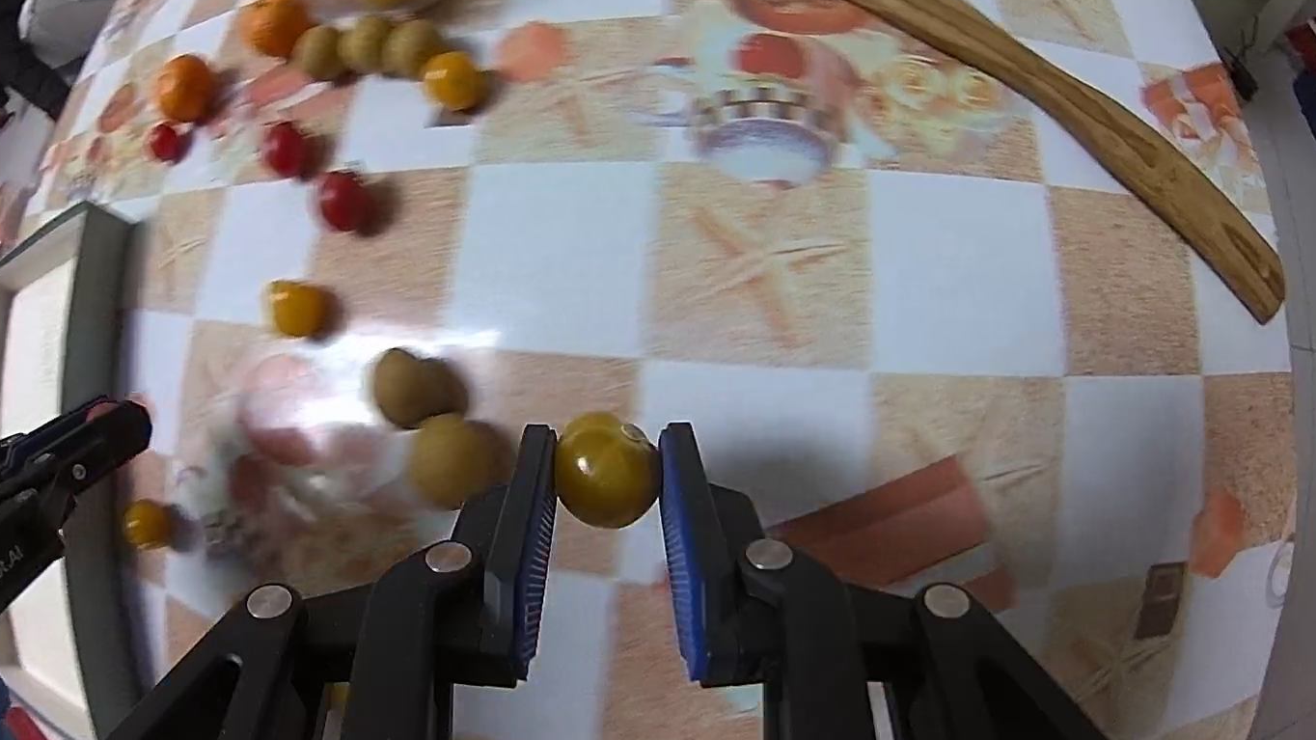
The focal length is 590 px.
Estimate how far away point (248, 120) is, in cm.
24.6
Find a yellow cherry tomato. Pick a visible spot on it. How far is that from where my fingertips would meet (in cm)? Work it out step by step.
Where the fingertips would meet: at (609, 458), depth ≈ 12.9 cm
Yellow cherry tomato: at (607, 483), depth ≈ 10.6 cm
Forward = object depth - fingertip depth = 10.6 - 12.9 = -2.3 cm
Right of the fingertips ≈ -0.1 cm
Down from the fingertips ≈ -0.1 cm
Total distance = √(forward² + right² + down²) = √((-2.3)² + (-0.1)² + (-0.1)²) = 2.3 cm
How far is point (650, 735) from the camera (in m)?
0.14
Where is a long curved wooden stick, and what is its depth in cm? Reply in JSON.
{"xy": [957, 23], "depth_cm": 16.5}
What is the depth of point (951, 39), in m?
0.16
